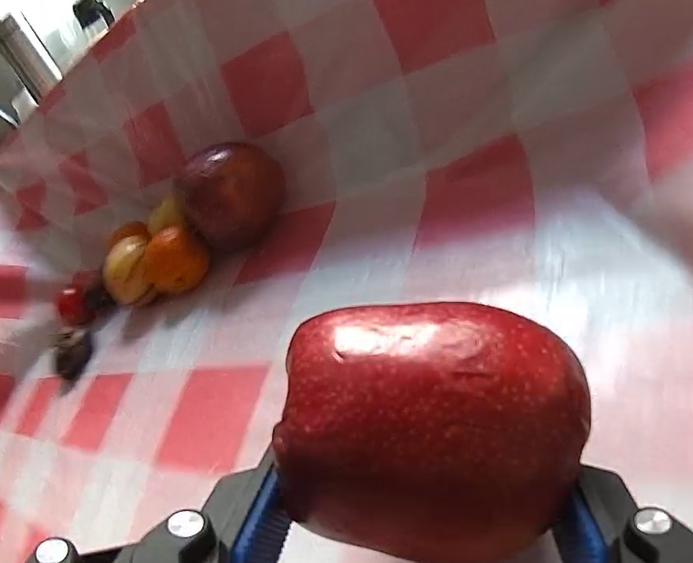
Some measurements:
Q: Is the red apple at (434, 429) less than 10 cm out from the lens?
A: Yes
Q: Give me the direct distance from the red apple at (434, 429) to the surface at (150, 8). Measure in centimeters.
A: Approximately 32.9 cm
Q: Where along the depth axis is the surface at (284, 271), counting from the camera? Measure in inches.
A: Approximately 10.2 in
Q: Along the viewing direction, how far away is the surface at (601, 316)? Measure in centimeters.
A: Approximately 14.4 cm
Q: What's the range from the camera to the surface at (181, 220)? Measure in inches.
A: Approximately 11.8 in
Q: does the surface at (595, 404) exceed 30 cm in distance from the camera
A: No
